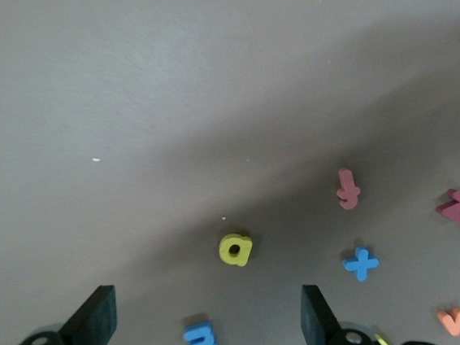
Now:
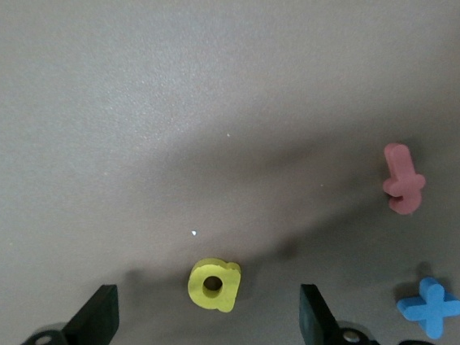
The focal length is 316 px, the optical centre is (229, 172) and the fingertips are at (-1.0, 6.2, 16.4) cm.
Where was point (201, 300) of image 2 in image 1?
[226, 259]
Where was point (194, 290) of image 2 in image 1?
[223, 253]
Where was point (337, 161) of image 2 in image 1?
[311, 177]
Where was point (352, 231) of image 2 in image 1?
[318, 218]
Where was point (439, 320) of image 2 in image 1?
[364, 270]
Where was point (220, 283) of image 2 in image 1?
[239, 248]
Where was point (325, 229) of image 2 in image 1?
[302, 217]
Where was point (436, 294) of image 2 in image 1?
[364, 255]
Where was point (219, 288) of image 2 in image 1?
[238, 251]
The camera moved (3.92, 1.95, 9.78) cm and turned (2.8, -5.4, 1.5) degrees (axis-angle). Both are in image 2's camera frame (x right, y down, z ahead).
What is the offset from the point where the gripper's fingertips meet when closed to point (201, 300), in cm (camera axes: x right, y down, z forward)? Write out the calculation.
In image 1: (226, 259)
Lens distortion: small
Without the rotation = (226, 259) rotated by (-2.8, 5.4, -1.5) degrees = (259, 276)
Shift in x = 259 - 201 = 58 px
Pixels from centre = 259 - 229 = 30 px
Depth = (focal length * move right - pixels from centre * move ahead) / shift = (316 * 3.92 - 30 * 9.78) / 58 = (1238.72 - 293.4) / 58 = 945.32 / 58 = 16.3 cm
Right of the camera = (x - centre x) * depth / focal length = (201 - 229) * 16.3 / 316 = -1.4 cm
Down from the camera = (y - centre y) * depth / focal length = (300 - 172) * 16.3 / 316 = 6.6 cm
From the fingertips = (right, down, depth) - fingertips = (-1.4, 6.6, 16.3) - (-1.0, 6.2, 16.4) = (-0.4, 0.4, -0.1) cm
Would the fingertips close on that exact spot? yes
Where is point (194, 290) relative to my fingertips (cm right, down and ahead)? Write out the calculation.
In image 1: (223, 253)
Lens distortion: small
Without the rotation = (223, 253) rotated by (-2.8, 5.4, -1.5) degrees = (255, 270)
Shift in x = 255 - 194 = 61 px
Pixels from centre = 255 - 229 = 26 px
Depth = (focal length * move right - pixels from centre * move ahead) / shift = (316 * 3.92 - 26 * 9.78) / 61 = (1238.72 - 254.28) / 61 = 984.44 / 61 = 16.1 cm
Right of the camera = (x - centre x) * depth / focal length = (194 - 229) * 16.1 / 316 = -1.8 cm
Down from the camera = (y - centre y) * depth / focal length = (290 - 172) * 16.1 / 316 = 6.0 cm
From the fingertips = (right, down, depth) - fingertips = (-1.8, 6.0, 16.1) - (-1.0, 6.2, 16.4) = (-0.8, -0.2, -0.3) cm
Would the fingertips close on that exact spot? yes
